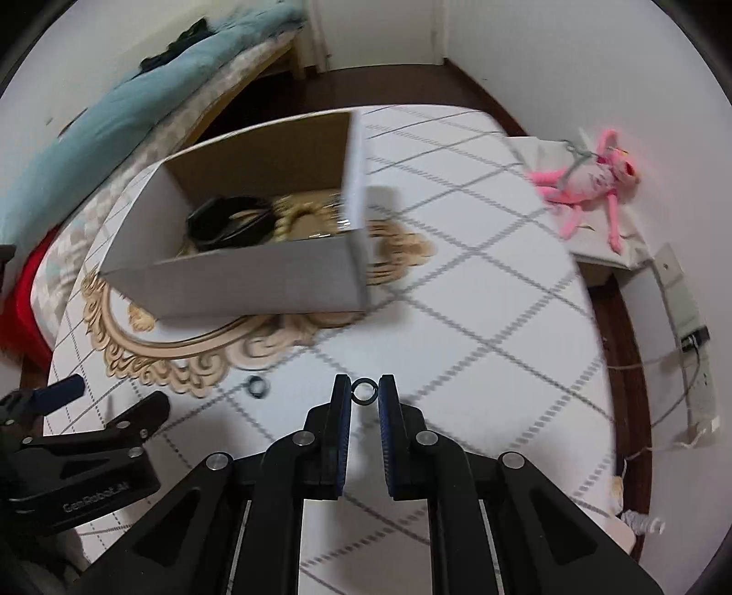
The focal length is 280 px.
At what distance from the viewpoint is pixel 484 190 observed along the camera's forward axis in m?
0.204

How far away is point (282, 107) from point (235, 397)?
5.433 feet

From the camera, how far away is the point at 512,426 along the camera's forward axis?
0.129 metres

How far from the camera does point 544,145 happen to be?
56.0 cm

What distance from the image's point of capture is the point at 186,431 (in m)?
0.144

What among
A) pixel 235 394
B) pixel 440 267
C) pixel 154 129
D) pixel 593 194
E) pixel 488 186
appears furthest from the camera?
pixel 593 194

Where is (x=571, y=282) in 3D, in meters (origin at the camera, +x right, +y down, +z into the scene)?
(0.148, -0.021, 0.160)

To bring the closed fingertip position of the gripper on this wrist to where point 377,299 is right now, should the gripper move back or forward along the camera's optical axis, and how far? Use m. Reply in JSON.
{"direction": "forward", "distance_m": 0.042}

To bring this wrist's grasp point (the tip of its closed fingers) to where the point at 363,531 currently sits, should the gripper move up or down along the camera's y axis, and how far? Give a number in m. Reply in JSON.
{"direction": "down", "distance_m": 0.078}

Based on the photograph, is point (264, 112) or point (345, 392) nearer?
point (345, 392)

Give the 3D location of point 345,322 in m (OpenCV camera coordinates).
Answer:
(-0.011, 0.007, 0.166)

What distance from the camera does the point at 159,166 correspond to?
168 mm

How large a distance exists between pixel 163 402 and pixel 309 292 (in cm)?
9.9

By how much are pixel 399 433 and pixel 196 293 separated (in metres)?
0.137

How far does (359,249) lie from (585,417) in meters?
0.163

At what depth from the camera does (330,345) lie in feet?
0.529

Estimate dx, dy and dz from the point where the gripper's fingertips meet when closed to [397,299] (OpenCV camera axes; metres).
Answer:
(0.019, -0.043, 0.040)

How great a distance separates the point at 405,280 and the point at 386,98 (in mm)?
1476

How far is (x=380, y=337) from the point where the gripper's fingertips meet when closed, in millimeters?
39

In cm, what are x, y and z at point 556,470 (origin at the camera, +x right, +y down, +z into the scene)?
(10.9, 9.0, 11.3)

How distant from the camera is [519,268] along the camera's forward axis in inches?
6.68

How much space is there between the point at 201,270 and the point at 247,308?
0.046 metres

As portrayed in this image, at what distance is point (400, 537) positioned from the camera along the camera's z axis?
0.111m

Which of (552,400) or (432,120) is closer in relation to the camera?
(552,400)

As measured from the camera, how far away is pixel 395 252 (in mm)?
184

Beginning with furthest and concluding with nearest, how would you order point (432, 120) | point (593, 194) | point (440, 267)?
1. point (593, 194)
2. point (432, 120)
3. point (440, 267)

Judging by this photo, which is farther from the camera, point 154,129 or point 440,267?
point 154,129
